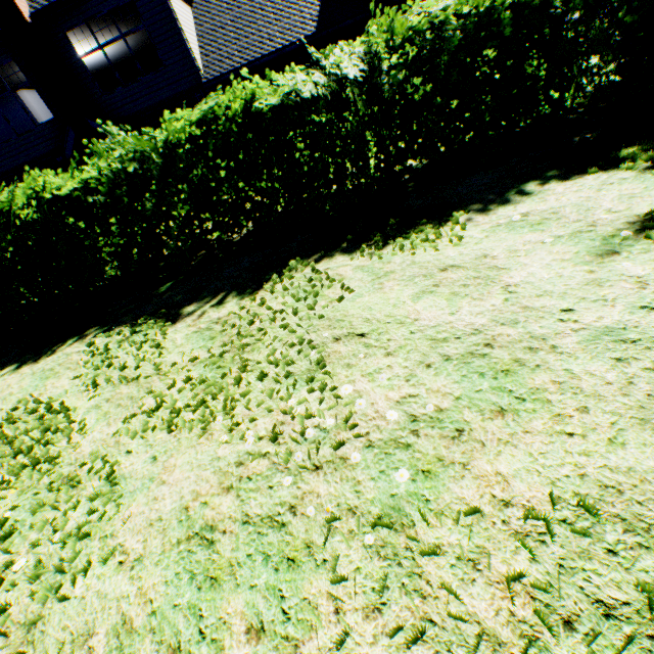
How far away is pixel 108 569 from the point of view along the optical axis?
7.10 ft

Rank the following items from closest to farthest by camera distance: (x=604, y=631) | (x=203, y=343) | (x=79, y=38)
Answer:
(x=604, y=631) < (x=203, y=343) < (x=79, y=38)

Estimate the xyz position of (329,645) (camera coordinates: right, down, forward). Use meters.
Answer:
(0.01, 1.46, 1.50)

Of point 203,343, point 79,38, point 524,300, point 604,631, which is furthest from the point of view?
point 79,38

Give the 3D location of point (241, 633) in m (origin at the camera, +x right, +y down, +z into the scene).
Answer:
(-0.43, 1.53, 1.63)

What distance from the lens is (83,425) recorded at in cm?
372

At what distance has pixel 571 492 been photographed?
5.30 ft

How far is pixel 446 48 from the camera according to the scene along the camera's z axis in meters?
4.84

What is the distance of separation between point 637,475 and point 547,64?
19.8 feet

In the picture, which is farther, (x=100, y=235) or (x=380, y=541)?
(x=100, y=235)

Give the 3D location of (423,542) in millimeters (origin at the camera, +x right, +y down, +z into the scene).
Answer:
(494, 1101, 1674)

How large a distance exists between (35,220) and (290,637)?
7.41 meters

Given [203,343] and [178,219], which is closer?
[203,343]

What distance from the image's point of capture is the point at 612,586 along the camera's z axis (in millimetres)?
1338

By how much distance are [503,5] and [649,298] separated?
14.9 feet

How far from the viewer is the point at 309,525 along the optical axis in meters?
1.91

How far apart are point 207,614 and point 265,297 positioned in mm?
3267

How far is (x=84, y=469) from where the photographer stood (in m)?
3.16

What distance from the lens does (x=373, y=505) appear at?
187cm

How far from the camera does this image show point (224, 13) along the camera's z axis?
42.8 ft

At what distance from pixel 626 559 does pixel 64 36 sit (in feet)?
61.1

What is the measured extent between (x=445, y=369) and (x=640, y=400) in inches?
41.6
